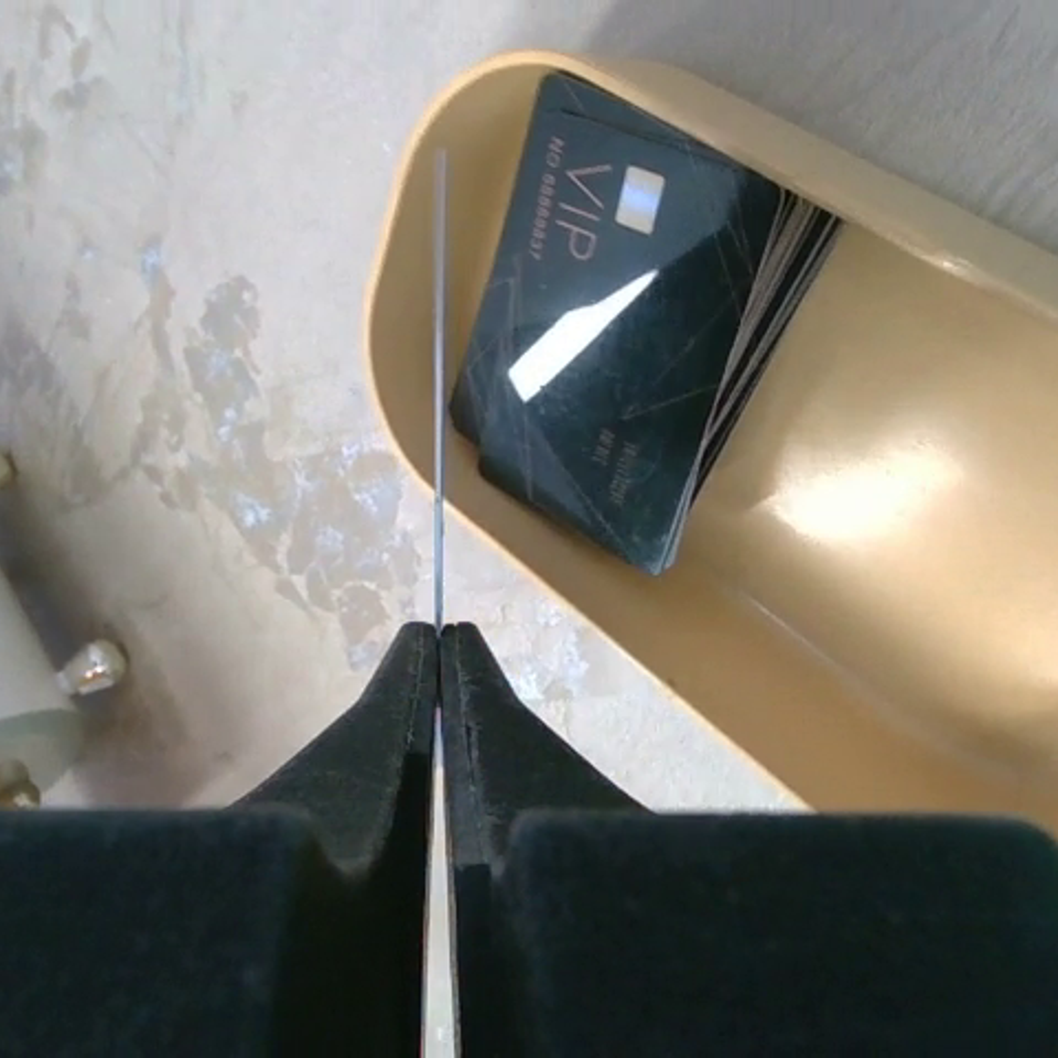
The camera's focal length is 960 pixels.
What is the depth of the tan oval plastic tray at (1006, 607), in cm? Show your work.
Actual span ≈ 10.4 cm
Opposite edges: (734, 740), (991, 228)
Apparent span = √((991 − 734)² + (740 − 228)²) = 573 px
Depth = focal length × actual span ÷ apparent span = 960 × 10.4 ÷ 573 = 17.4 cm
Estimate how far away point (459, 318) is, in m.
0.23
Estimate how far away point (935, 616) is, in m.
0.20
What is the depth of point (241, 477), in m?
0.37
